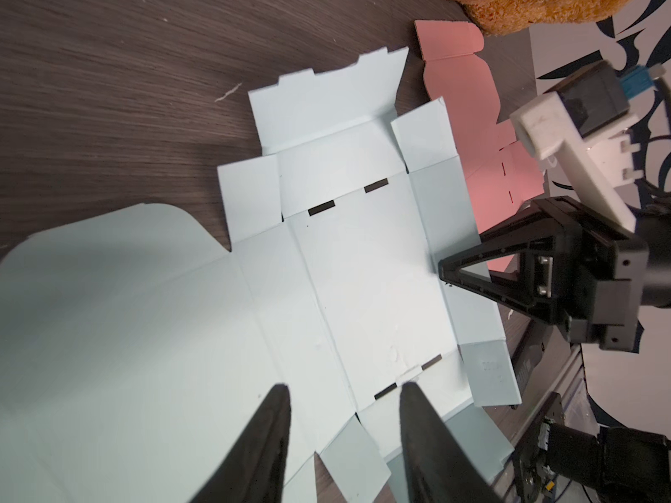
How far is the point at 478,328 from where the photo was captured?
0.736ft

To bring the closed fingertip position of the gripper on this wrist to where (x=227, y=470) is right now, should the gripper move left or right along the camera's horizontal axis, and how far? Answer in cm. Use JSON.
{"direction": "left", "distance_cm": 2.5}

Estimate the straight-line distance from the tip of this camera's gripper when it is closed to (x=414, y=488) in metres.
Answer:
0.030

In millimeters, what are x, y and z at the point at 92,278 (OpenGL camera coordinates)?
(-111, -11, -132)

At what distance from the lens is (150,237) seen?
0.146 meters

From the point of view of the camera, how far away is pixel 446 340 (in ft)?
0.763

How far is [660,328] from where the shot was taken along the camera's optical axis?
1.743 feet

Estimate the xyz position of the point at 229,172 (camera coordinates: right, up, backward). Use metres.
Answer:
(-0.060, 0.043, -0.161)

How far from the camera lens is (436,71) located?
12.53 inches

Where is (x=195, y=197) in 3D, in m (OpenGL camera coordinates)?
(-0.079, 0.029, -0.160)

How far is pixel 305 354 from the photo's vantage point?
0.195 m

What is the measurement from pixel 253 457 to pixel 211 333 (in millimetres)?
109

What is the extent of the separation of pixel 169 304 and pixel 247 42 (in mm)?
161

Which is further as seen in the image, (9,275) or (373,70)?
(373,70)

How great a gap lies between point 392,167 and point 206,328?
0.523 ft

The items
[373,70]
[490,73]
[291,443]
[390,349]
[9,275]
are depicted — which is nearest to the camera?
[9,275]

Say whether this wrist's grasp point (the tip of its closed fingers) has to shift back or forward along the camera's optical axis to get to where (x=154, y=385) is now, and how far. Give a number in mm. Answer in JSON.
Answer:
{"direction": "forward", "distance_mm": 49}

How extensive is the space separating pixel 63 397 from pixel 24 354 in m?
0.022

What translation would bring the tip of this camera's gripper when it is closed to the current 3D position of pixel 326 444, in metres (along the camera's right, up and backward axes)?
(-0.008, -0.079, -0.106)

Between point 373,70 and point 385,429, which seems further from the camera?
point 385,429

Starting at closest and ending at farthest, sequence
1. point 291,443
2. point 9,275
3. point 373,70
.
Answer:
point 9,275 < point 373,70 < point 291,443

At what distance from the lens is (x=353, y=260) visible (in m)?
0.208

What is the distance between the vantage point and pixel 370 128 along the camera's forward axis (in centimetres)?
19.8

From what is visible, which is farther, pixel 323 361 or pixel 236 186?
pixel 323 361

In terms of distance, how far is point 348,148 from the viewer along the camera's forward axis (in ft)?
0.654

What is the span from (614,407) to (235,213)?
86.3 cm
